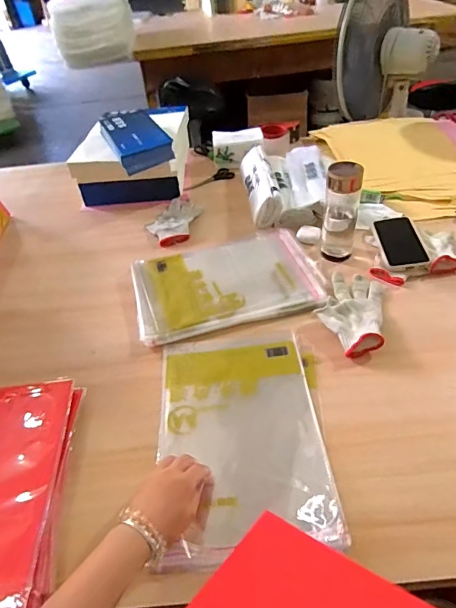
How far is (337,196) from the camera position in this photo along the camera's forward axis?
2.538 feet

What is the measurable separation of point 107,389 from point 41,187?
0.776 metres

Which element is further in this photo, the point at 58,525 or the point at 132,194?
the point at 132,194

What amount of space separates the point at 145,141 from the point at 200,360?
563 mm

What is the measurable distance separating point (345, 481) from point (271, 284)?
0.379 m

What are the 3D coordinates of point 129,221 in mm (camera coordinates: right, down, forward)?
(-240, -201, 1003)

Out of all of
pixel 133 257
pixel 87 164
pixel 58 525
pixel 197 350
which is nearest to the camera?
pixel 58 525

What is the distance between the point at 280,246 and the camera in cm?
87.0

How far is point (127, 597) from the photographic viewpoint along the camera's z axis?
447 millimetres

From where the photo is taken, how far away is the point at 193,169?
1.181 meters

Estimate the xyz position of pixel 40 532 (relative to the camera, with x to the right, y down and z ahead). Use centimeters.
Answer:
(-22.3, 27.1, 48.8)

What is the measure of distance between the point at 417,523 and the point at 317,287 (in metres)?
0.404

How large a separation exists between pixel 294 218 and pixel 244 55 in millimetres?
1755

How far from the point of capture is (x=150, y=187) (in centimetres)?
103.8

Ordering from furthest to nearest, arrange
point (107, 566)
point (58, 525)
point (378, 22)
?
point (378, 22) > point (58, 525) > point (107, 566)

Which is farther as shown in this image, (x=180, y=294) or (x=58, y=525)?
(x=180, y=294)

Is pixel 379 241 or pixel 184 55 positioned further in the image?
pixel 184 55

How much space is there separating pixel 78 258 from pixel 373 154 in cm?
79.7

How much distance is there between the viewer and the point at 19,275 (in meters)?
0.879

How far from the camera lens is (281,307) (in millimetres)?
742

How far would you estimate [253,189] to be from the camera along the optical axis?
39.11 inches

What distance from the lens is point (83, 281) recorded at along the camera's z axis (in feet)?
2.801

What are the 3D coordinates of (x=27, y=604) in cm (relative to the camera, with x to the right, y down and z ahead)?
(-20.9, 31.2, 42.6)
